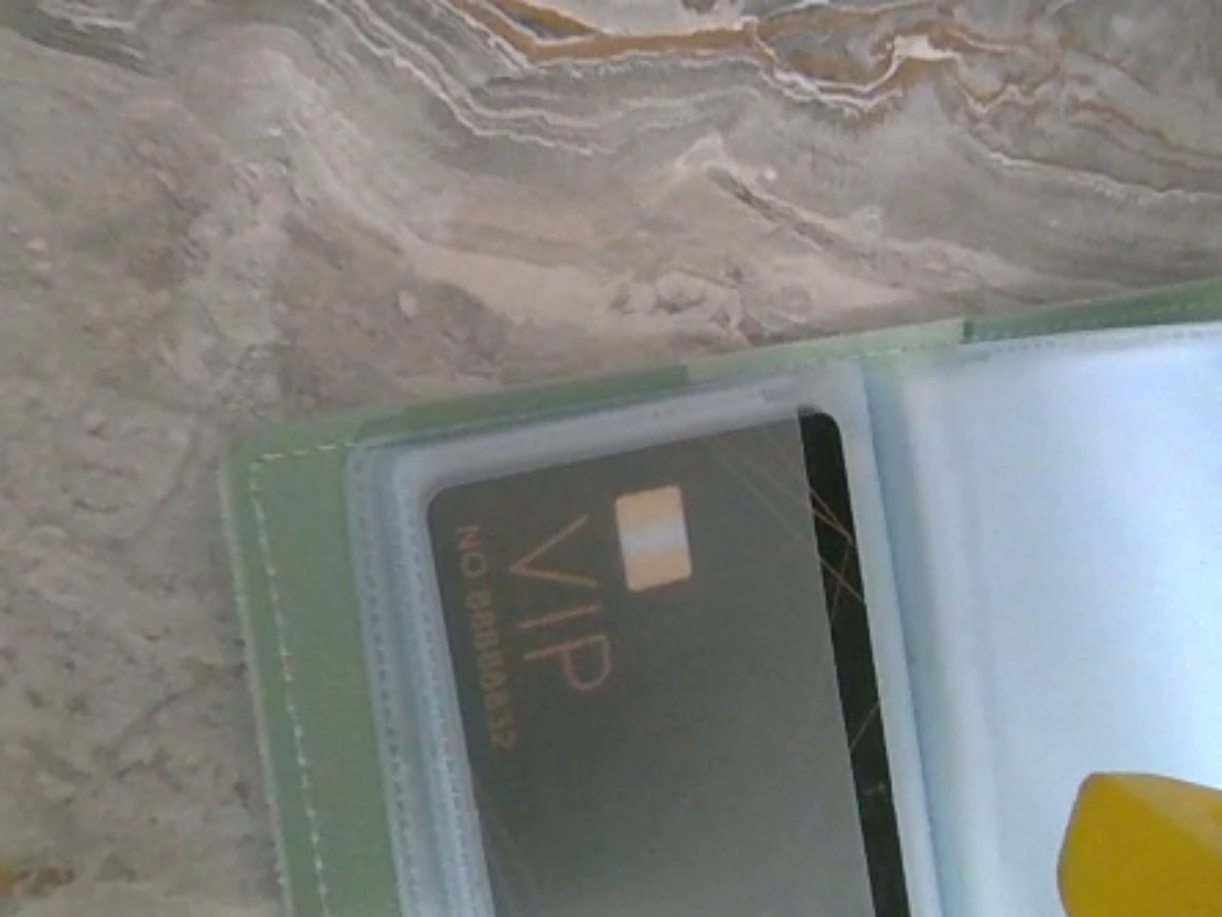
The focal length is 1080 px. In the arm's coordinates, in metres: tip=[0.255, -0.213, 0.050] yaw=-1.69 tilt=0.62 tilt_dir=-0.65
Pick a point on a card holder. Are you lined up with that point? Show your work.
Card holder: pixel (304, 676)
Where the gripper would land, going straight down: (438, 764)
Gap right in the picture ≈ -0.013 m
Gap up in the picture ≈ 0.009 m
Picture right, in the arm's axes = (cos(yaw), sin(yaw)) = (cos(-1.69), sin(-1.69)) = (-0.119, -0.993)
Picture up, in the arm's axes = (-sin(yaw), cos(yaw)) = (0.993, -0.119)
Move = gap right · picture right + gap up · picture up = -0.013 · (-0.119, -0.993) + 0.009 · (0.993, -0.119) = (0.010, 0.012) m
Target = tip + move = (0.255, -0.213) + (0.010, 0.012) = (0.265, -0.201) m
Length of the move = √(0.010² + 0.012²) = 0.016 m
Lined up (within 0.02 m)? 0.016 < 0.02, so yes
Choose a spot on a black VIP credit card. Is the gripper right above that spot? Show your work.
Black VIP credit card: pixel (675, 783)
Where the gripper would land, going straight down: (438, 764)
Gap right in the picture ≈ 0.029 m
Gap up in the picture ≈ -0.004 m
Picture right, in the arm's axes = (cos(yaw), sin(yaw)) = (cos(-1.69), sin(-1.69)) = (-0.119, -0.993)
Picture up, in the arm's axes = (-sin(yaw), cos(yaw)) = (0.993, -0.119)
Move = gap right · picture right + gap up · picture up = 0.029 · (-0.119, -0.993) + (-0.004) · (0.993, -0.119) = (-0.007, -0.028) m
Target = tip + move = (0.255, -0.213) + (-0.007, -0.028) = (0.248, -0.241) m
Length of the move = √((-0.007)² + (-0.028)²) = 0.029 m
Lined up (within 0.02 m)? 0.029 ≥ 0.02, so no
